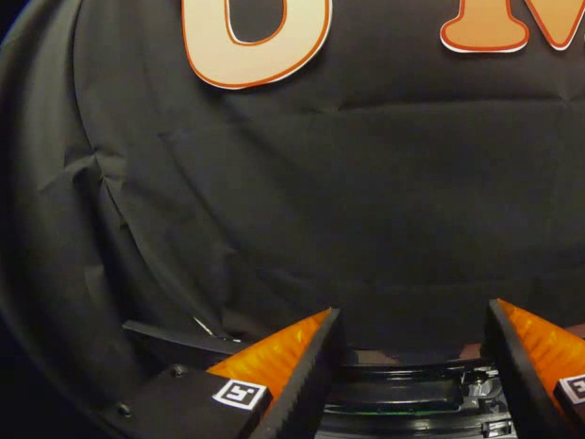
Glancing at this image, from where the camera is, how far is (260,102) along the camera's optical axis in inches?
17.70

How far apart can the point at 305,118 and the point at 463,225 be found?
1.051ft

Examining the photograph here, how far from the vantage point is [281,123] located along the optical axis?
1.498ft

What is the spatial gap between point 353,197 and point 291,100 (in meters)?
0.202

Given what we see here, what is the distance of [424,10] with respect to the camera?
271 mm

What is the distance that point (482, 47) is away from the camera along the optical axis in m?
0.268

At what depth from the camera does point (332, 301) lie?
67.1 centimetres

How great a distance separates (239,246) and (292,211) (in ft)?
0.644

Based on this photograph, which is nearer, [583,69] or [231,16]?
[583,69]

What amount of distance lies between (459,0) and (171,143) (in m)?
0.581

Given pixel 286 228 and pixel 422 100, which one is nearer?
pixel 422 100

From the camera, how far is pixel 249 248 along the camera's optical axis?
26.37 inches

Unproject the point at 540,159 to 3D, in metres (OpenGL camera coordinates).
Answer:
(0.348, 0.096, -0.320)

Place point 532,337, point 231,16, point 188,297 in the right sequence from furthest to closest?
point 188,297
point 231,16
point 532,337

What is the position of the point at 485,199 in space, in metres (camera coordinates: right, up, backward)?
(0.290, 0.031, -0.394)

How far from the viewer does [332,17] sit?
325mm

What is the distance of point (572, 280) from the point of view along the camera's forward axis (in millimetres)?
411
